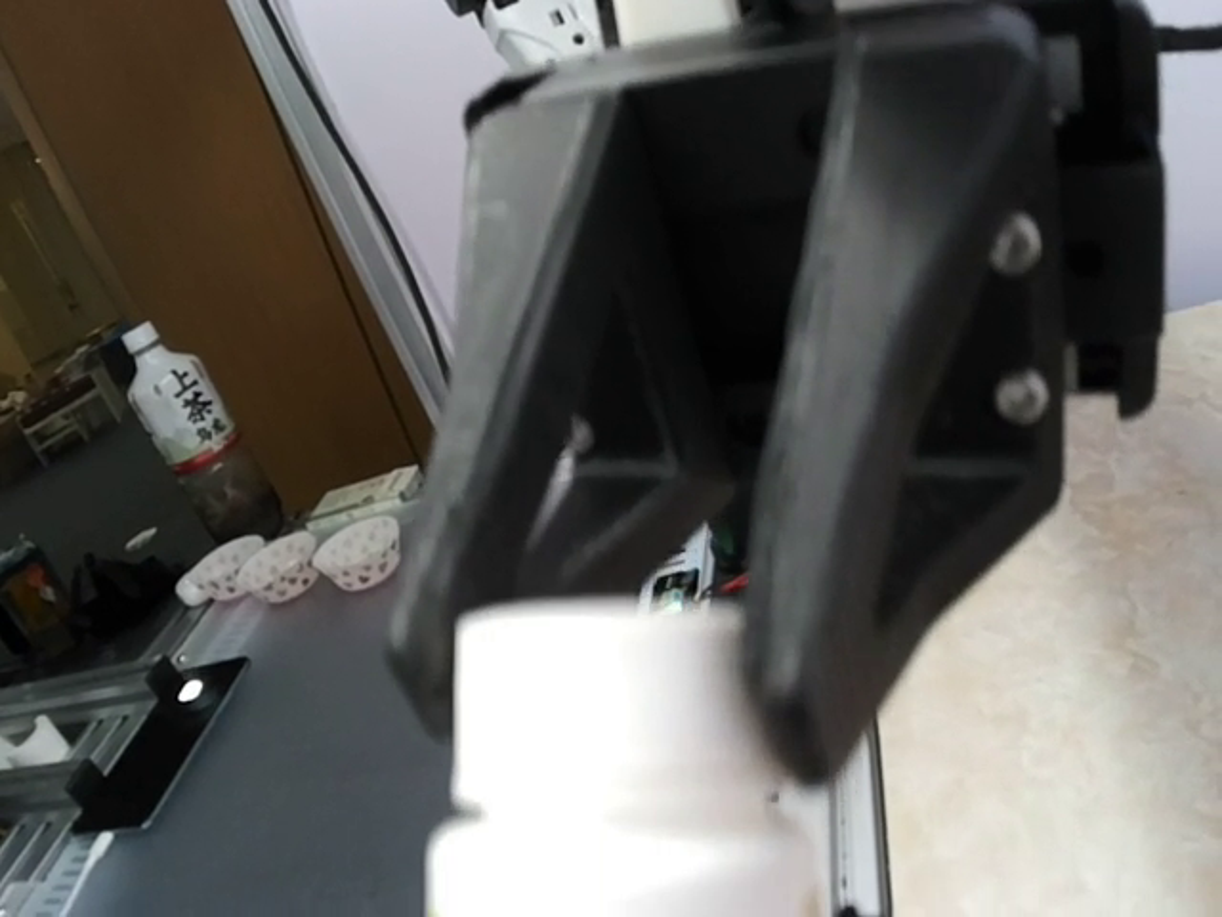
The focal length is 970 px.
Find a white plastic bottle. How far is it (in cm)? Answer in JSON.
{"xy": [617, 774], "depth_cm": 6.8}
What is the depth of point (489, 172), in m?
0.117
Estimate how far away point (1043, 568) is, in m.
0.461
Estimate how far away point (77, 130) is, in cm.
130.2
